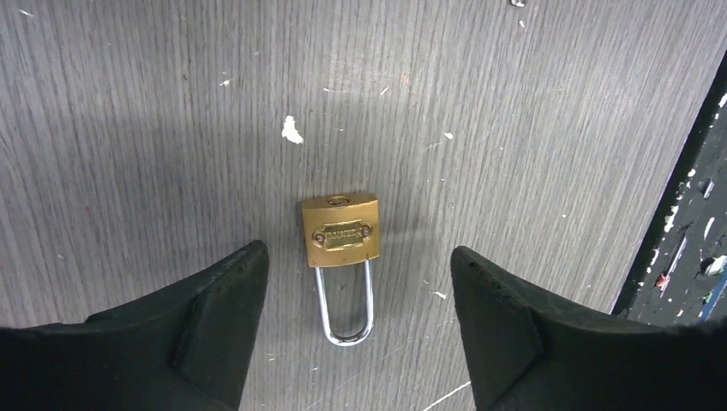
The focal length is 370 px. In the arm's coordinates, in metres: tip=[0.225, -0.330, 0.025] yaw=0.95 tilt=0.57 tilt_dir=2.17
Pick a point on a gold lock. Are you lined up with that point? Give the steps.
Gold lock: at (339, 216)
Going straight down, the gripper lands at: (356, 251)
Gap right in the image ≈ -0.007 m
Gap up in the image ≈ 0.017 m
Image right, in the arm's axes = (cos(yaw), sin(yaw)) = (cos(0.95), sin(0.95)) = (0.582, 0.813)
Image up, in the arm's axes = (-sin(yaw), cos(yaw)) = (-0.813, 0.582)
Move = gap right * image right + gap up * image up = -0.007 * (0.582, 0.813) + 0.017 * (-0.813, 0.582) = (-0.018, 0.004) m
Target = tip + move = (0.225, -0.330) + (-0.018, 0.004) = (0.207, -0.326) m
Length of the move = sqrt((-0.018)^2 + 0.004^2) = 0.018 m
Lined up (within 0.02 m)? 0.018 < 0.02, so yes
